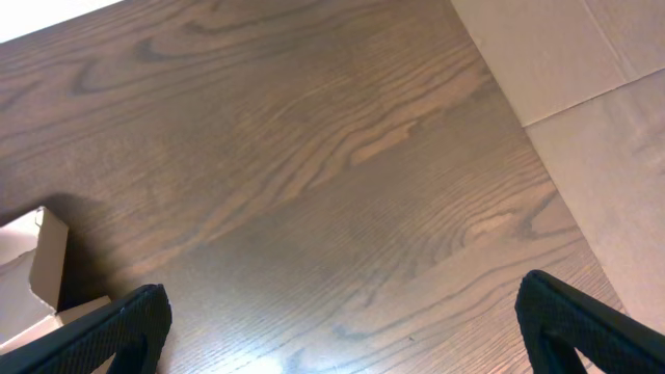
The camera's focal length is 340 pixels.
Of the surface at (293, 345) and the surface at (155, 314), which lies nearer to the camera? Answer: surface at (155, 314)
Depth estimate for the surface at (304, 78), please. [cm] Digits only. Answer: 48.7
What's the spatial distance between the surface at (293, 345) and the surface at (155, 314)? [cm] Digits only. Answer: 40.4
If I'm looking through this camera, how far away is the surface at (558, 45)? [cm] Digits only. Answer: 43.9
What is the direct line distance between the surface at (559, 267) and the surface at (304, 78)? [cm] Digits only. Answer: 47.6
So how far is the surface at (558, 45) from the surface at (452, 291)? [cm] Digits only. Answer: 36.1
